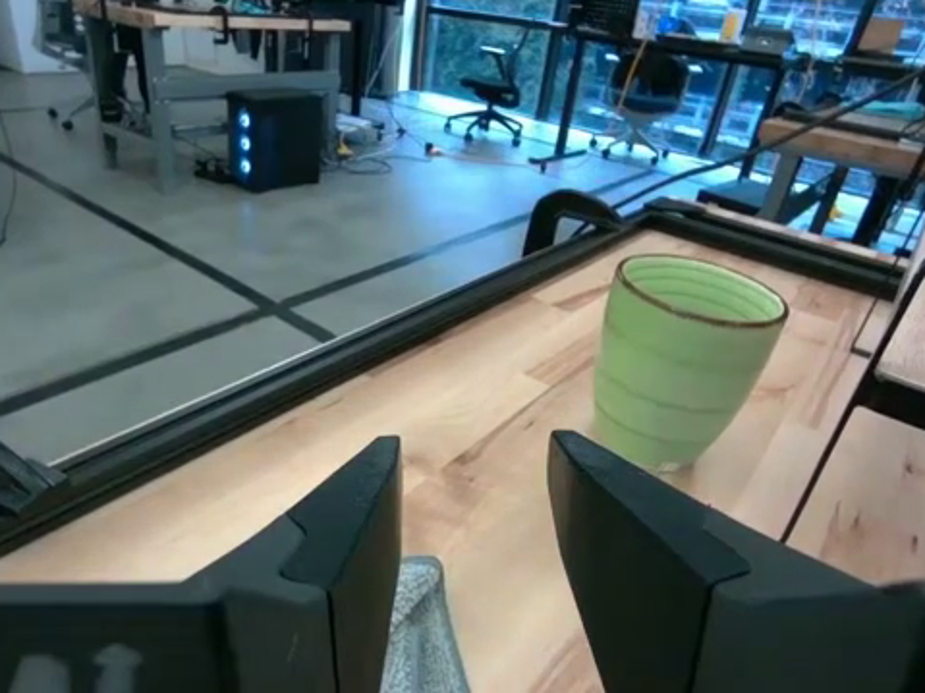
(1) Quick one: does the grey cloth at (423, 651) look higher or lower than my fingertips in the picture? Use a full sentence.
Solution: The grey cloth at (423, 651) is lower in the picture.
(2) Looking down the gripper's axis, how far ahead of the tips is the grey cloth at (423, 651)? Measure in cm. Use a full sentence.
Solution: The forward offset of the grey cloth from the gripper's fingertips along the gripper's axis is 8.7 cm.
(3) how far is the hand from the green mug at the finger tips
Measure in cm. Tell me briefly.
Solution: Distance from the fingertips to the green mug: 22.7 cm.
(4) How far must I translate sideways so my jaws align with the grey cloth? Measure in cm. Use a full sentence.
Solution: Compared with the fingertips, the grey cloth sits off to the side by 0.7 cm left.
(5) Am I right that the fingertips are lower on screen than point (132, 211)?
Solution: Yes.
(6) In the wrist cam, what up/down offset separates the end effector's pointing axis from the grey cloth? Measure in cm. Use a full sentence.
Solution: To line the gripper up with the grey cloth in its own frame, it must move 13.2 cm down.
